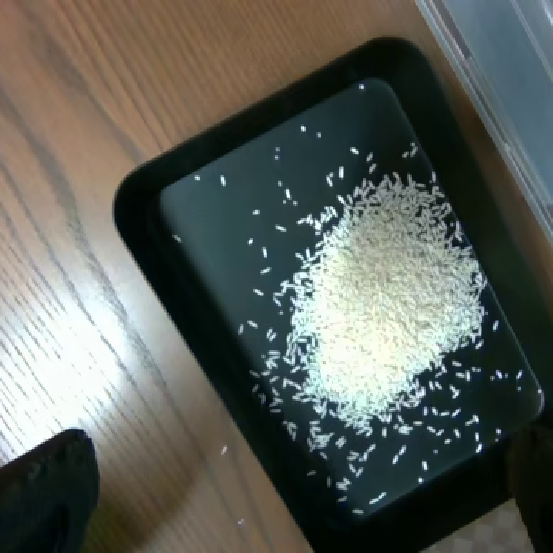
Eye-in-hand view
remaining stroke from the fingertips to the black tray located at (369, 102) ... 9.6 inches
the black tray located at (369, 102) alignment move from the gripper axis ... 1.6 inches to the right, 1.4 inches up
